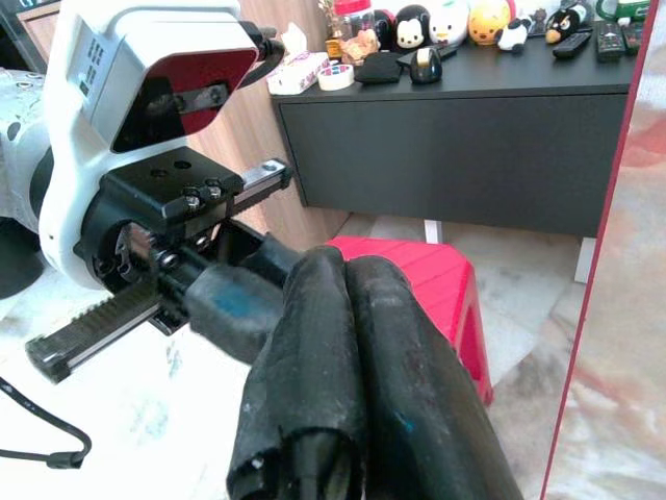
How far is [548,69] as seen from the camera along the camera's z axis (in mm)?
844

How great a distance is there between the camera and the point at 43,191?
157 mm

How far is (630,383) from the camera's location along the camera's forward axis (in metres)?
0.29

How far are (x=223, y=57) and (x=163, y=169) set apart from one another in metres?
0.04

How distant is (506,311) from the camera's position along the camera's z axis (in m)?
1.07

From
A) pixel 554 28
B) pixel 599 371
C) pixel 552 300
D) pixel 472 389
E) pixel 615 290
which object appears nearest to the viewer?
pixel 472 389

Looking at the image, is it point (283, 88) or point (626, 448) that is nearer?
point (626, 448)

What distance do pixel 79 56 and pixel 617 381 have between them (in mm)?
354

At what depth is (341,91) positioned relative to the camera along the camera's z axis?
992mm

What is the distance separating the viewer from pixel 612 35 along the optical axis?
858 millimetres

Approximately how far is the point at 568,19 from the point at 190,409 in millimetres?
1257

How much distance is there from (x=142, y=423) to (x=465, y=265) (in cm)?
88.8

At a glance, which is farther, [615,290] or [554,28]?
[554,28]

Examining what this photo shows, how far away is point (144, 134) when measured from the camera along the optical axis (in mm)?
144

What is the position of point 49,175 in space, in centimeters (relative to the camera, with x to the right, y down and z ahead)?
(-10.5, -2.5, 15.6)

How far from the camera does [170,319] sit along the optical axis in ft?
0.50

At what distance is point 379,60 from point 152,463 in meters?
1.07

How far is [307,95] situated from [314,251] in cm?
99.6

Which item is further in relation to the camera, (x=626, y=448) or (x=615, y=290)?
(x=626, y=448)

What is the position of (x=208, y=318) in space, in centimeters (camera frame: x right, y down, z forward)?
(-3.7, 2.2, 12.7)

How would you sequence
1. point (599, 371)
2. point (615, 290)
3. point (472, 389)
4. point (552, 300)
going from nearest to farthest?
point (472, 389), point (615, 290), point (599, 371), point (552, 300)

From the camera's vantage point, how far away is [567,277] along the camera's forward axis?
111.4 cm

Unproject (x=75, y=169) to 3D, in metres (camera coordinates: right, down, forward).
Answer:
(-0.085, -0.025, 0.140)
